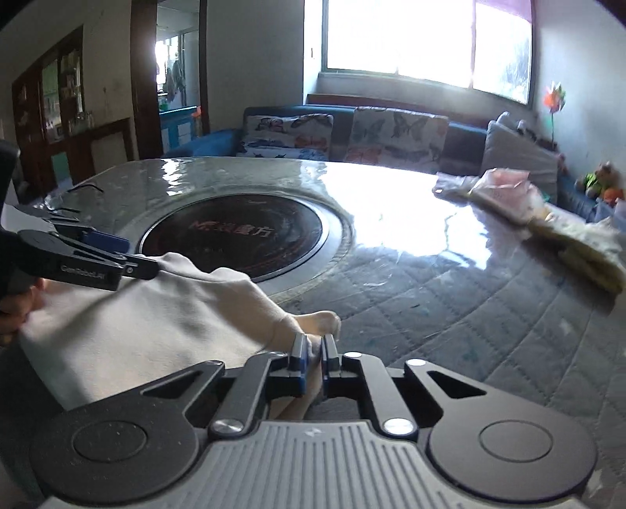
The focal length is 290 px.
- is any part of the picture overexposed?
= yes, the window is blown out to white and there's strong glare on the tabletop.
- between the point near (137, 325) and the spot at pixel (259, 46) which is further from camera
= spot at pixel (259, 46)
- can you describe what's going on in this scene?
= a gripper is holding a piece of cream-coloured cloth over a table with a shiny grey quilted-looking cover and a dark round panel set into it. another gripper-like device with a hand near it is at the left. behind the table there's a blue sofa with patterned cushions under a bright window, and some plastic bags sit on the right side of the table.
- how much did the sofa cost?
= can't tell that from a photo.
- Which is at a greater distance from the camera, the spot at pixel (117, 315) or the spot at pixel (170, 135)?
= spot at pixel (170, 135)
- I want the depth gap: how far behind the spot at pixel (515, 302) is the spot at pixel (98, 108)? In inches, please.
= 68.8
